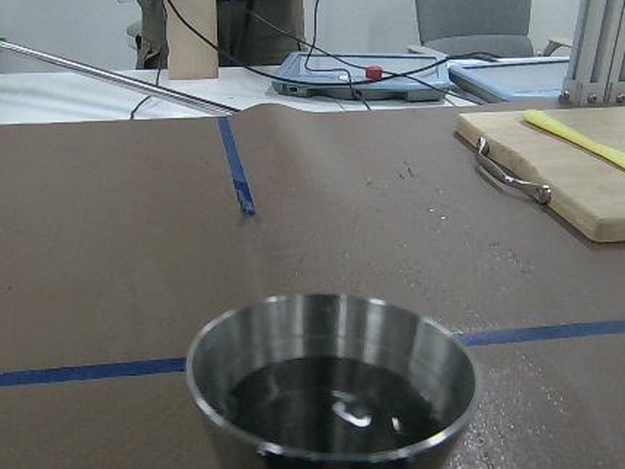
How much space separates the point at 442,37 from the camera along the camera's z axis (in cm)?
230.5

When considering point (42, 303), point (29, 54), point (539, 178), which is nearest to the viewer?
point (42, 303)

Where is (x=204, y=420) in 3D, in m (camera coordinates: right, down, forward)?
(-0.028, 0.049, 0.178)

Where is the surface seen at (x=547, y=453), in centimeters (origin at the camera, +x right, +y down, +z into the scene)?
(9.2, 8.6, 27.6)

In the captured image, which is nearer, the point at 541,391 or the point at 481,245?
the point at 541,391

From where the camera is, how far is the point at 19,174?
527 millimetres

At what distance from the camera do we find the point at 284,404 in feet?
0.695

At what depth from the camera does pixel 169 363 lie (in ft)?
1.047

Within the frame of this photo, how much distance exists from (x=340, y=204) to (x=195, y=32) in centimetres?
79.0

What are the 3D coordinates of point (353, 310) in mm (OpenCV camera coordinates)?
(13, 25, 224)

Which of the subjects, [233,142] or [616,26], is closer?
[233,142]

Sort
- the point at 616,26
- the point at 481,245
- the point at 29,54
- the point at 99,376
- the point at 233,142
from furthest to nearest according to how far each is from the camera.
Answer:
the point at 29,54 → the point at 616,26 → the point at 233,142 → the point at 481,245 → the point at 99,376

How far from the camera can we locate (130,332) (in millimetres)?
340

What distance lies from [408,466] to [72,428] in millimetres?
168

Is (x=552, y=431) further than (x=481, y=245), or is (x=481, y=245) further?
(x=481, y=245)

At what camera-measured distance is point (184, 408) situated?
0.292m

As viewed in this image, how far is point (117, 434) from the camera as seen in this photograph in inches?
10.85

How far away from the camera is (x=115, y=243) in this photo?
425 mm

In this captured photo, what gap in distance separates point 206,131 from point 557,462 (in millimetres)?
449

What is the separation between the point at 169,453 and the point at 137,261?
0.164 m

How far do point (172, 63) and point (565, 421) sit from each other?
1.078 metres

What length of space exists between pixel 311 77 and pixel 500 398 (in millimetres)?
905

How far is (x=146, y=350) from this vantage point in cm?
32.7
